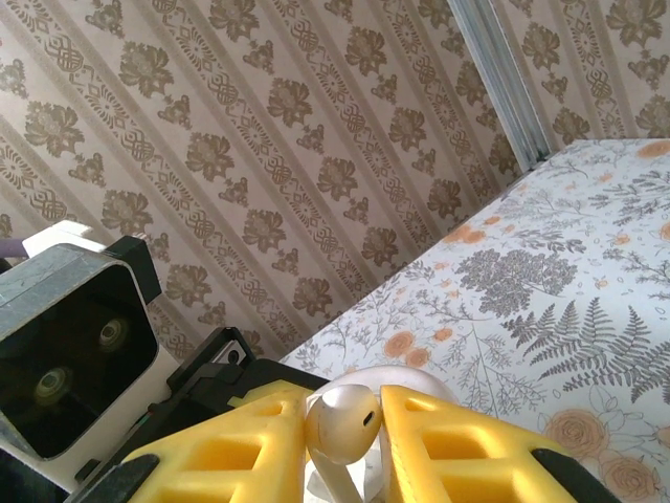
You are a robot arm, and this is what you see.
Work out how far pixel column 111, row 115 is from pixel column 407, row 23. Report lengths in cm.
45.4 centimetres.
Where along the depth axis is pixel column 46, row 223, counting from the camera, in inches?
21.6 inches.
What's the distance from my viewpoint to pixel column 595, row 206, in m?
0.484 metres.
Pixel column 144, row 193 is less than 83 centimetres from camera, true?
Yes.
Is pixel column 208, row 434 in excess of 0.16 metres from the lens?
No.
